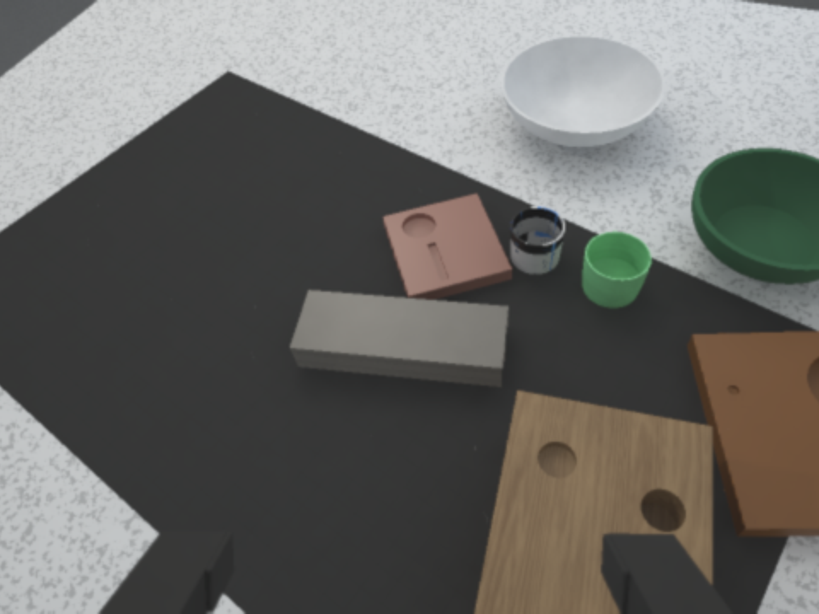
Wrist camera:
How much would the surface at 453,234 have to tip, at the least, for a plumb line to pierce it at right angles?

0 degrees

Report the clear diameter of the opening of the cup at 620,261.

1.8 in

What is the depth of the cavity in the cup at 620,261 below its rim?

1.1 in

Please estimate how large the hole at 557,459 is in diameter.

0.9 in

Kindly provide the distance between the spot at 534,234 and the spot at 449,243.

2.8 in

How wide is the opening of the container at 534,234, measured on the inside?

1.5 in

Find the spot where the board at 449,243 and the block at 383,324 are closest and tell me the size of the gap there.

0.5 in

